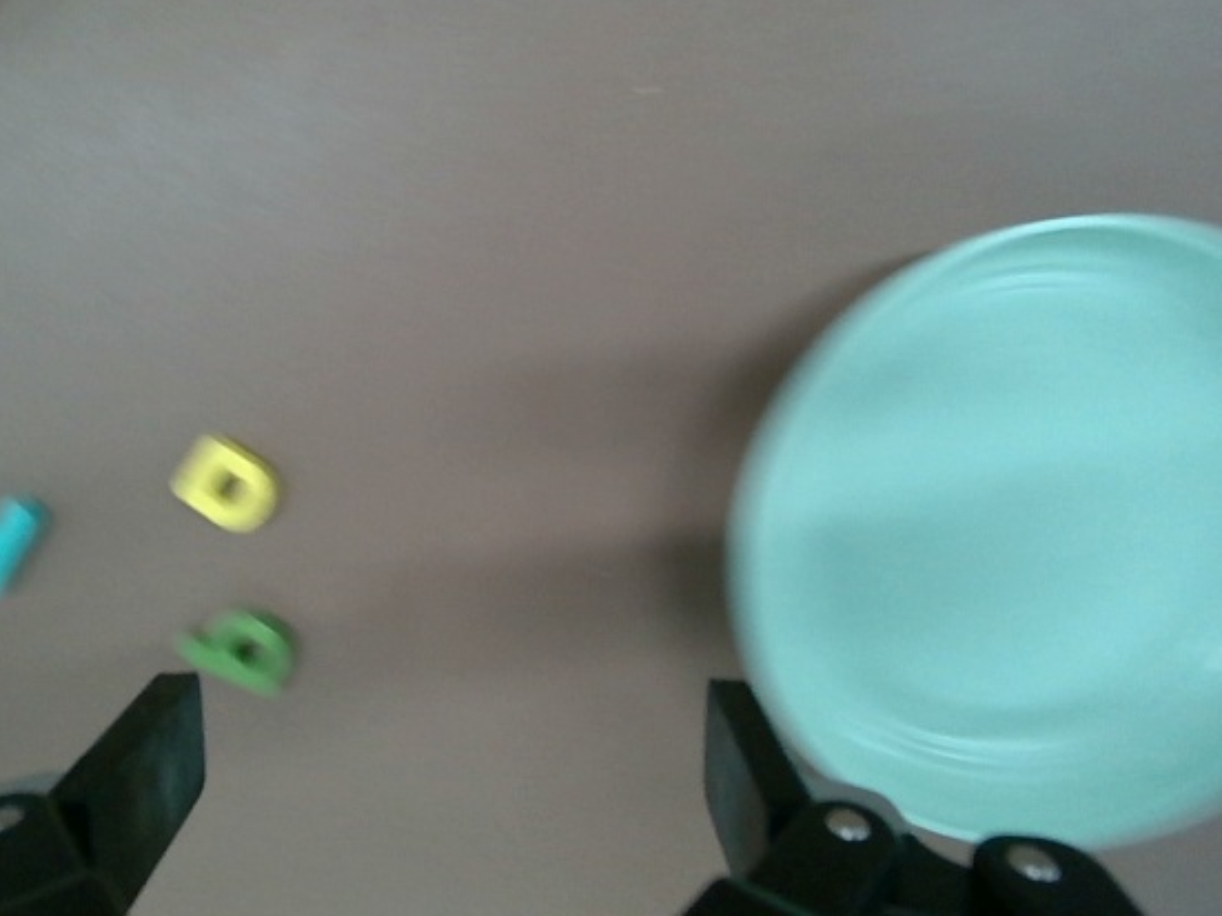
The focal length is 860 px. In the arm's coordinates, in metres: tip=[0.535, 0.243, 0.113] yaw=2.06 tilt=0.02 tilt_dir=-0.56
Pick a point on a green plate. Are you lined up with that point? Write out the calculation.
Green plate: pixel (1001, 528)
Spot straight below the gripper: (489, 522)
Gap right in the image ~ 0.165 m
Gap up in the image ~ -0.002 m
Image right, in the arm's axes = (cos(yaw), sin(yaw)) = (cos(2.06), sin(2.06)) = (-0.470, 0.883)
Image up, in the arm's axes = (-sin(yaw), cos(yaw)) = (-0.883, -0.470)
Move = gap right * image right + gap up * image up = 0.165 * (-0.470, 0.883) + (-0.002) * (-0.883, -0.470) = (-0.076, 0.147) m
Target = tip + move = (0.535, 0.243) + (-0.076, 0.147) = (0.459, 0.390) m
Distance to move = sqrt((-0.076)**2 + 0.147**2) = 0.165 m
Lined up (within 0.02 m)? 0.165 >= 0.02, so no
